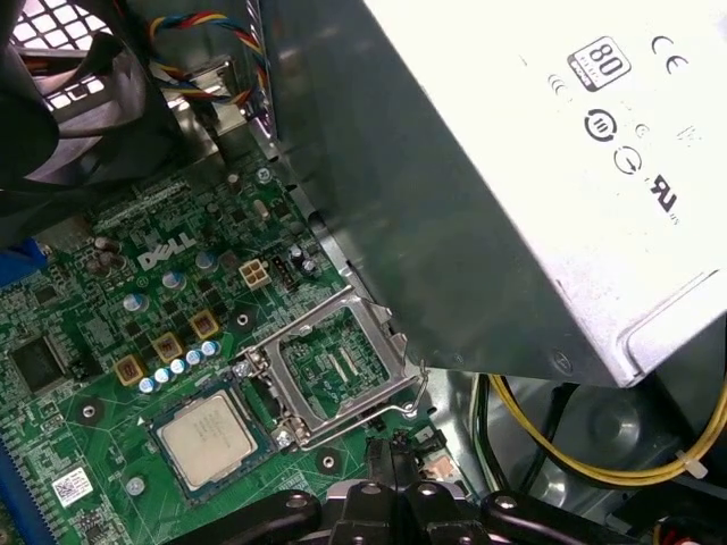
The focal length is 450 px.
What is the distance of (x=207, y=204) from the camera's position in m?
0.204

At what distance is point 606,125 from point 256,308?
163 mm

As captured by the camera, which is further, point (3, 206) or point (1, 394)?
point (1, 394)

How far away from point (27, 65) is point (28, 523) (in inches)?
6.68

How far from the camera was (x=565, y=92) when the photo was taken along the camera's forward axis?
0.084m

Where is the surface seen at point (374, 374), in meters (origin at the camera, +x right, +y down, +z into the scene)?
(0.005, 0.045, 0.211)

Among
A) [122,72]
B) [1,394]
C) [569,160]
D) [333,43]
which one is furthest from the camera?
[1,394]

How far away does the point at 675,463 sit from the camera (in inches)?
6.04

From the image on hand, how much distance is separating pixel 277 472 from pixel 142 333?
0.087 meters

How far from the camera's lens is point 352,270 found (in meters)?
0.225

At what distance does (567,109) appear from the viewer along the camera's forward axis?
0.084 m

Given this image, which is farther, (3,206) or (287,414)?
(287,414)

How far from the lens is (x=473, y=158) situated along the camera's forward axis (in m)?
0.080

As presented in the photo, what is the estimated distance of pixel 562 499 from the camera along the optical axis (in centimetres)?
22.1

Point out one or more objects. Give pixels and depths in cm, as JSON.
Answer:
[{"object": "motherboard", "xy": [81, 421], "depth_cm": 19.1}]

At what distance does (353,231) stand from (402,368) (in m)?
0.070

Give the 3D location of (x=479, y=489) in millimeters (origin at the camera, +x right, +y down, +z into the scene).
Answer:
(55, 101, 212)

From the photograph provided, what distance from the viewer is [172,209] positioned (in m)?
0.213
